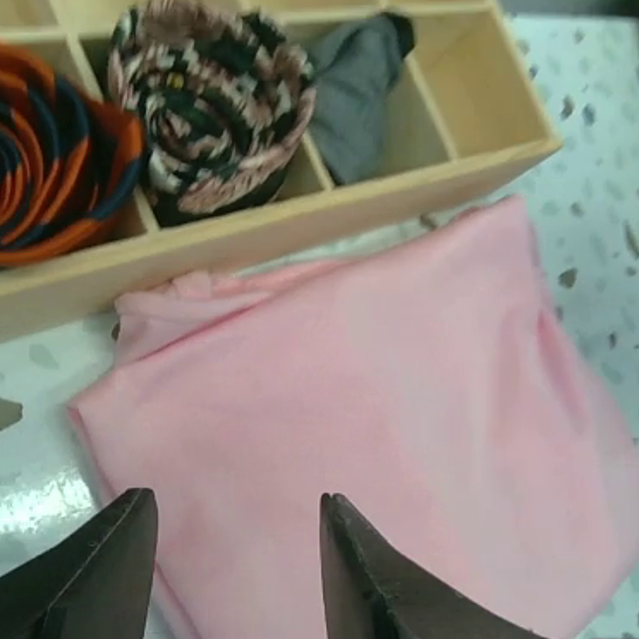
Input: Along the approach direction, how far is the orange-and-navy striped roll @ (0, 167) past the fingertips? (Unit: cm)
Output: 11.6 centimeters
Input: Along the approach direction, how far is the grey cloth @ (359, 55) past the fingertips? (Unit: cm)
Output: 21.4 centimeters
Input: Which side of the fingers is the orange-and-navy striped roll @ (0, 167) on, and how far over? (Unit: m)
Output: left 0.078 meters
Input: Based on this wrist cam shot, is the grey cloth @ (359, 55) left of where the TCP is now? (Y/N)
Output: N
